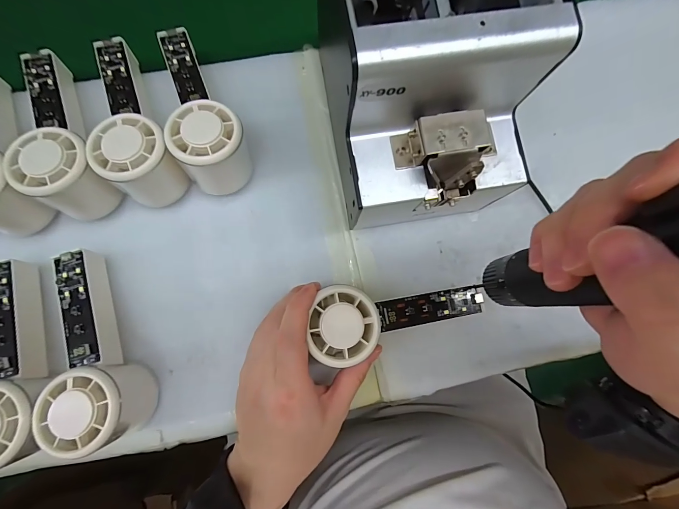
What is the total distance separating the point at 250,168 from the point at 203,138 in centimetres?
5.9

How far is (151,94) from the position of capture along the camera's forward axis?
30.5cm

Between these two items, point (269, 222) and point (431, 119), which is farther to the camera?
point (269, 222)

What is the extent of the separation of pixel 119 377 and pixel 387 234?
253mm

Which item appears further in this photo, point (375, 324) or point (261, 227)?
point (261, 227)

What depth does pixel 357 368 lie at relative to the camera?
0.240m

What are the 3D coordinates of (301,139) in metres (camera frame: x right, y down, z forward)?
(-0.037, -0.110, 0.304)

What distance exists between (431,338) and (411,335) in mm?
18

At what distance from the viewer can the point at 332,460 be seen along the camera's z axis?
0.308 m

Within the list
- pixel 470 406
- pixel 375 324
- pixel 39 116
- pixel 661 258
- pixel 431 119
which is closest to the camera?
pixel 661 258

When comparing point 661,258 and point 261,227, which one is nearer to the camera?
point 661,258

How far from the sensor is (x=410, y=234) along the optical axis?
0.968 feet

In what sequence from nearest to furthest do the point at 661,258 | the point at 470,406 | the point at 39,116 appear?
the point at 661,258 → the point at 39,116 → the point at 470,406

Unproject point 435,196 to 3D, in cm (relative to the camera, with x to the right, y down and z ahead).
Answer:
(6.7, -4.0, 22.4)

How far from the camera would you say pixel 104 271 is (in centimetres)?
27.4

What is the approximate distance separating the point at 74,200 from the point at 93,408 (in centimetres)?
16.1

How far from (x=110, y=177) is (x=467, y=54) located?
0.821ft

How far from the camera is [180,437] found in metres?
0.268

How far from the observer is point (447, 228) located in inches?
11.77

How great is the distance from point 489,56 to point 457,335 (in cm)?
21.0

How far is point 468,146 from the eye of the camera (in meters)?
0.204

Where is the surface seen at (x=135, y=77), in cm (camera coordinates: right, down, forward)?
(-18.5, -16.1, 28.7)

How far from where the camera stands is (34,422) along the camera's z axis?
0.688 feet
